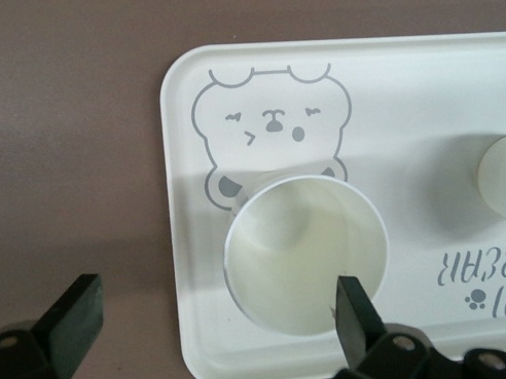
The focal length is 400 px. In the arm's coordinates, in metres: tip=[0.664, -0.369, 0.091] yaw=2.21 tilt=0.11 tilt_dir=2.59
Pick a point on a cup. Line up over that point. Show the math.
Cup: at (305, 230)
Going straight down, the gripper lands at: (212, 237)
Offset right in the picture: about 0.062 m
Offset up in the picture: about 0.001 m
Picture right, in the arm's axes = (cos(yaw), sin(yaw)) = (cos(2.21), sin(2.21)) = (-0.597, 0.803)
Picture up, in the arm's axes = (-sin(yaw), cos(yaw)) = (-0.803, -0.597)
Move = offset right * picture right + offset up * picture up = 0.062 * (-0.597, 0.803) + 0.001 * (-0.803, -0.597) = (-0.038, 0.049) m
Goal = tip + move = (0.664, -0.369) + (-0.038, 0.049) = (0.626, -0.320) m
Distance to move = sqrt((-0.038)^2 + 0.049^2) = 0.062 m
Lined up before moving (within 0.02 m)? 0.062 >= 0.02, so no
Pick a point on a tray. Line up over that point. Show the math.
Tray: at (412, 109)
Going straight down, the gripper lands at: (212, 237)
Offset right in the picture: about 0.136 m
Offset up in the picture: about 0.081 m
Picture right, in the arm's axes = (cos(yaw), sin(yaw)) = (cos(2.21), sin(2.21)) = (-0.597, 0.803)
Picture up, in the arm's axes = (-sin(yaw), cos(yaw)) = (-0.803, -0.597)
Move = offset right * picture right + offset up * picture up = 0.136 * (-0.597, 0.803) + 0.081 * (-0.803, -0.597) = (-0.146, 0.061) m
Goal = tip + move = (0.664, -0.369) + (-0.146, 0.061) = (0.518, -0.308) m
Distance to move = sqrt((-0.146)^2 + 0.061^2) = 0.158 m
Lined up before moving (within 0.02 m)? 0.158 >= 0.02, so no
